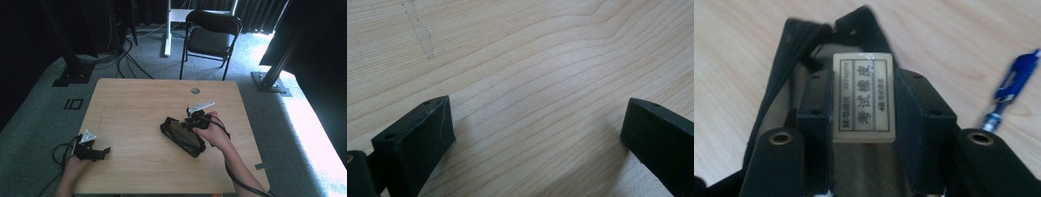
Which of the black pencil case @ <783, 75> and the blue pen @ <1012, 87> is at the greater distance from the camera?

the blue pen

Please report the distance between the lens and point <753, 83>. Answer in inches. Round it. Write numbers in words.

nine inches

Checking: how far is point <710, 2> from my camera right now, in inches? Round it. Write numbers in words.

eleven inches

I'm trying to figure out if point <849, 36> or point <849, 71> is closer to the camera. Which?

point <849, 71>

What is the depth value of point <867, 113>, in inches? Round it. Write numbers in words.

four inches

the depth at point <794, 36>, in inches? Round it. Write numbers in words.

seven inches

